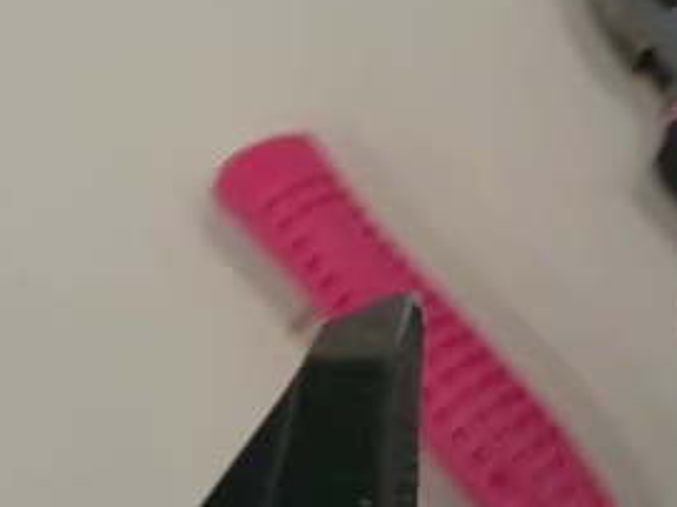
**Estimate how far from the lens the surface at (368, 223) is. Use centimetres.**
18.9cm

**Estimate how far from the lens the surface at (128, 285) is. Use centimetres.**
20.2cm

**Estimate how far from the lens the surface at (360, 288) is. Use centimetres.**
18.1cm

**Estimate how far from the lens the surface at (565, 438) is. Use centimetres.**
16.6cm

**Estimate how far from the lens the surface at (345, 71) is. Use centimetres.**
21.9cm

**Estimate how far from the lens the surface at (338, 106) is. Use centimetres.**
21.5cm

